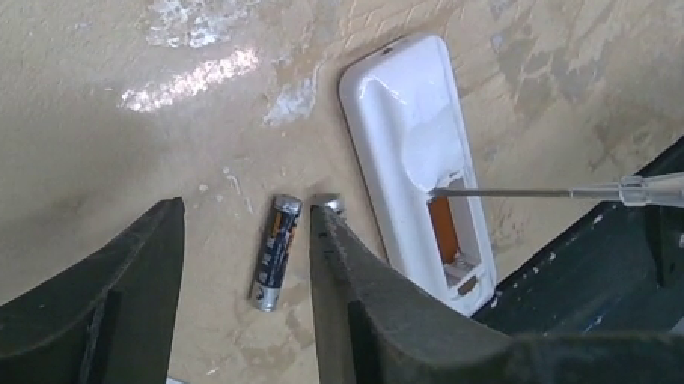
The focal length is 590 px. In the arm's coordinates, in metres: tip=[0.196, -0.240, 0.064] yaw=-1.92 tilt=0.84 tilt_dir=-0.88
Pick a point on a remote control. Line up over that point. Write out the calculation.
Remote control: at (421, 169)
Where the gripper would land: (170, 171)
Offset right in the image ≈ 0.093 m
Offset up in the image ≈ -0.007 m
Image right, in the arm's axes = (cos(yaw), sin(yaw)) = (cos(-1.92), sin(-1.92)) = (-0.342, -0.940)
Image up, in the arm's axes = (-sin(yaw), cos(yaw)) = (0.940, -0.342)
Move = offset right × image right + offset up × image up = 0.093 × (-0.342, -0.940) + (-0.007) × (0.940, -0.342) = (-0.038, -0.085) m
Goal = tip + move = (0.196, -0.240) + (-0.038, -0.085) = (0.158, -0.325) m
Distance to move = √((-0.038)² + (-0.085)²) = 0.093 m
Lined up before the move (within 0.02 m)? 0.093 ≥ 0.02, so no
